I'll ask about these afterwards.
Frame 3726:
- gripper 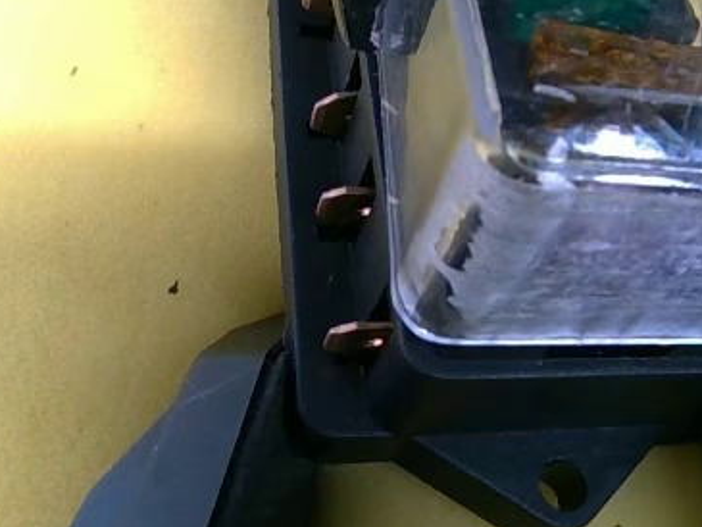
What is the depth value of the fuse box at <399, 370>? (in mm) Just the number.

69

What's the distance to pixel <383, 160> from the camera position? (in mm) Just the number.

76

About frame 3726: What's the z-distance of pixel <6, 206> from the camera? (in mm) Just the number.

103

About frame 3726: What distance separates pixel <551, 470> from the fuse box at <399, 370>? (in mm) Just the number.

22

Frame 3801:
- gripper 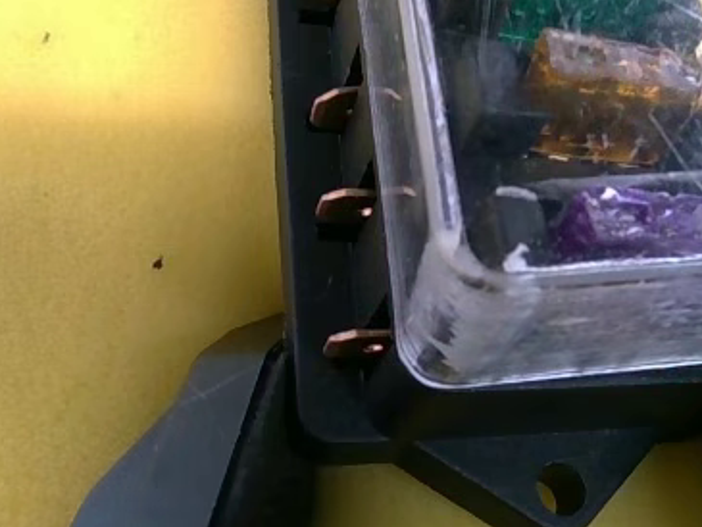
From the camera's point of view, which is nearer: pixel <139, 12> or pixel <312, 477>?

pixel <312, 477>

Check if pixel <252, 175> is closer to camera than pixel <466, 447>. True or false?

false

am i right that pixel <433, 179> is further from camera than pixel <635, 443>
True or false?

false

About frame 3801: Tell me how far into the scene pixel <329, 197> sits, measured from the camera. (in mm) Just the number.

79

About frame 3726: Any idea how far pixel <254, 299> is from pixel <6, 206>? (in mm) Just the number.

34

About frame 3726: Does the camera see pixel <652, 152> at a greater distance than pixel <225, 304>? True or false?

false

